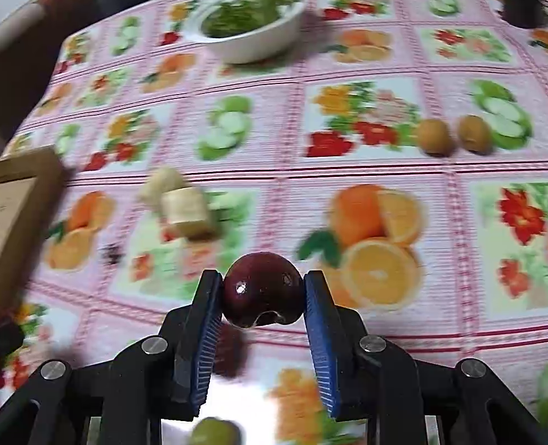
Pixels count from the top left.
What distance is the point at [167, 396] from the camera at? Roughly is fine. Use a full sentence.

Looking through the camera, the point at [167, 396] is about 7 centimeters away.

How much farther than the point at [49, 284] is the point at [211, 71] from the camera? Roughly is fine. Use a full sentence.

The distance from the camera to the point at [211, 71] exceeds that to the point at [49, 284] by 13 centimeters.

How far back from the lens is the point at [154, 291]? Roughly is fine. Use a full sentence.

The camera sees the point at [154, 291] at a depth of 22 centimeters.

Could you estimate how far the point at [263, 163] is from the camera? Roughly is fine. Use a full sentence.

In this image, the depth of the point at [263, 163] is roughly 27 centimeters.

